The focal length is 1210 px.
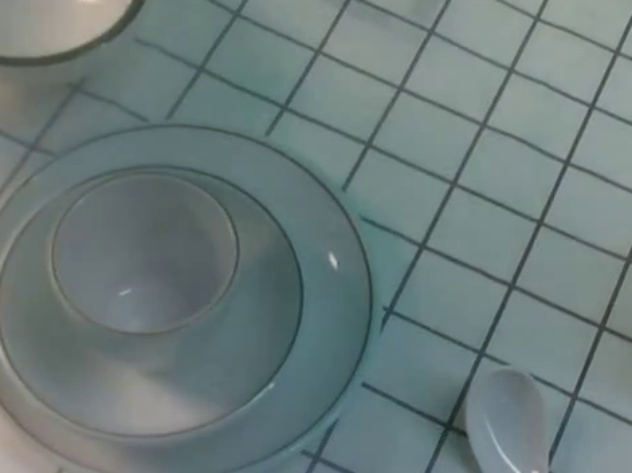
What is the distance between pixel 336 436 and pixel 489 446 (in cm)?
6.9

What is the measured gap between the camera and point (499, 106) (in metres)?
0.634

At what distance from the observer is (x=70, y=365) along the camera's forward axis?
51.7cm

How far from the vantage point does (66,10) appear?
2.029 ft

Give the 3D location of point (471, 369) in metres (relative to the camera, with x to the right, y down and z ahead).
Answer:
(0.073, 0.062, 0.566)

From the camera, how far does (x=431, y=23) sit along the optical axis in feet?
2.152

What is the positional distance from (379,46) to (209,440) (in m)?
0.240

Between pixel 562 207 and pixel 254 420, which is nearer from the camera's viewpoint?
pixel 254 420

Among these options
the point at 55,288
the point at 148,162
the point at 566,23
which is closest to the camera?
the point at 55,288

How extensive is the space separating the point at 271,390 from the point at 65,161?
0.495 feet

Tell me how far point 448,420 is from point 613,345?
9.0cm

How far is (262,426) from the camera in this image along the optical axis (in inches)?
20.82

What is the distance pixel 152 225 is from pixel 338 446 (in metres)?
0.131

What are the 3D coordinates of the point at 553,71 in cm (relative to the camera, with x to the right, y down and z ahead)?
(12.8, -8.9, 64.5)

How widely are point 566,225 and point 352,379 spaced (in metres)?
0.143

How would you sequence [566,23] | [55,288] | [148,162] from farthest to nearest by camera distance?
[566,23] > [148,162] > [55,288]

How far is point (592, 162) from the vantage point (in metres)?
0.620

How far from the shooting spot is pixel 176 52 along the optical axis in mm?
641

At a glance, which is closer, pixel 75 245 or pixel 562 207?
pixel 75 245

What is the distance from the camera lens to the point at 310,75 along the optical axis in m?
0.638

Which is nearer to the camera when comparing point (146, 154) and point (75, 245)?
point (75, 245)

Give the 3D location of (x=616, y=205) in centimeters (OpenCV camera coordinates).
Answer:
(15.3, -1.6, 60.9)

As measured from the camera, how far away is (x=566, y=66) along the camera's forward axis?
0.648m
